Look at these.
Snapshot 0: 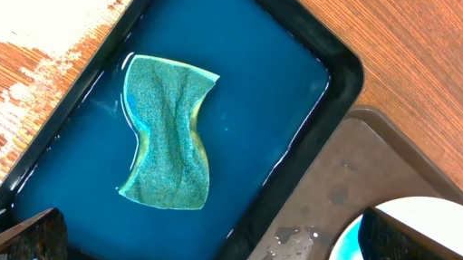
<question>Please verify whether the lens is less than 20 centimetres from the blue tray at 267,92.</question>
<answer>no</answer>
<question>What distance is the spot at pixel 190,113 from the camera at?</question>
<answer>I'd estimate 21.8 centimetres.</answer>
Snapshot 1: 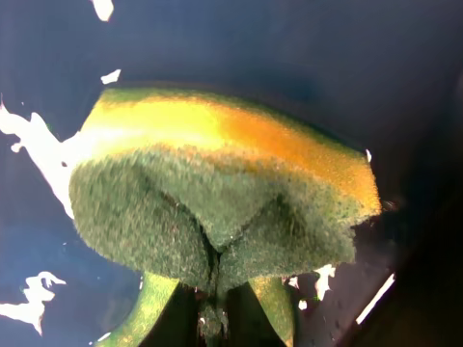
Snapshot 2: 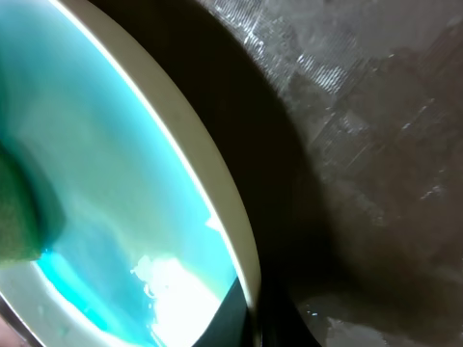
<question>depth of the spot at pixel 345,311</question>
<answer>8.3 centimetres.</answer>
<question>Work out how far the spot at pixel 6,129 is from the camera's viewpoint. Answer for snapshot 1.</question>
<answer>I'd say 8.8 centimetres.</answer>
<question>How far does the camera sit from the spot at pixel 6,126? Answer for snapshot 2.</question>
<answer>I'd say 13.4 centimetres.</answer>
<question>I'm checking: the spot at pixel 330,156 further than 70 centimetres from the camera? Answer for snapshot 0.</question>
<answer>no</answer>
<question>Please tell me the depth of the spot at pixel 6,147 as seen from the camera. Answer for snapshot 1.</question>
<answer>Approximately 9.1 centimetres.</answer>
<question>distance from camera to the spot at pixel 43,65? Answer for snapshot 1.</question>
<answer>The camera is 8.1 centimetres from the spot at pixel 43,65.</answer>
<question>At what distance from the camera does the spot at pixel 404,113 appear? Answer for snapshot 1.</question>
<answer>9.0 centimetres, roughly.</answer>
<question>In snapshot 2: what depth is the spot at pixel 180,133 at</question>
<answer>About 7.2 centimetres.</answer>
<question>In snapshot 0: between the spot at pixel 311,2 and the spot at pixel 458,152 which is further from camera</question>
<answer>That's the spot at pixel 458,152.</answer>
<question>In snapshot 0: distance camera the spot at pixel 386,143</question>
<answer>Roughly 31.7 centimetres.</answer>
